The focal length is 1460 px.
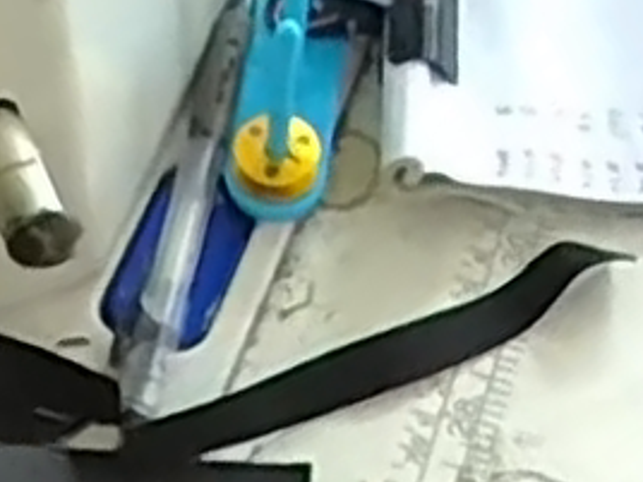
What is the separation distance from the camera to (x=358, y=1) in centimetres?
39.9

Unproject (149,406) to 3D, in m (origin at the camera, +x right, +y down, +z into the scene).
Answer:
(-0.040, 0.039, 0.347)

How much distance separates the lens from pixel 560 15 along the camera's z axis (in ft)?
1.326

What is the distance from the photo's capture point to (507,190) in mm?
377

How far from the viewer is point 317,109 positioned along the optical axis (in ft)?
1.300

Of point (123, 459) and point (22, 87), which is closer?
point (22, 87)

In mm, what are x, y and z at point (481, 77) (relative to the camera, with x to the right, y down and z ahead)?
(43, -44, 390)

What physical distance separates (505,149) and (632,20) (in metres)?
0.058

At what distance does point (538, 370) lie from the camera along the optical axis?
360 mm

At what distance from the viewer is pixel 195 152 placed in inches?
15.20

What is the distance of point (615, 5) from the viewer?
1.339ft

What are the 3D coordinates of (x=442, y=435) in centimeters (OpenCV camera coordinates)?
(2.9, 4.7, 35.3)

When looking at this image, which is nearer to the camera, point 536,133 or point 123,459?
point 123,459

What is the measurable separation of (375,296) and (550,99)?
0.236 ft

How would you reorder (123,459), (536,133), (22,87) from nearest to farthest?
(22,87), (123,459), (536,133)

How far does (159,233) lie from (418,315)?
6.9 centimetres

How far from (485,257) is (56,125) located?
0.408 feet

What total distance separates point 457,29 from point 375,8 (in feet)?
0.075

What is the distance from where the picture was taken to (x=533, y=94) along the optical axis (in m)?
0.390

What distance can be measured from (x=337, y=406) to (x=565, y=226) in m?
0.077

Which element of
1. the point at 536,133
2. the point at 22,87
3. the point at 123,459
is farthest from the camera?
the point at 536,133

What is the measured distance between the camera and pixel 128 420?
0.345m
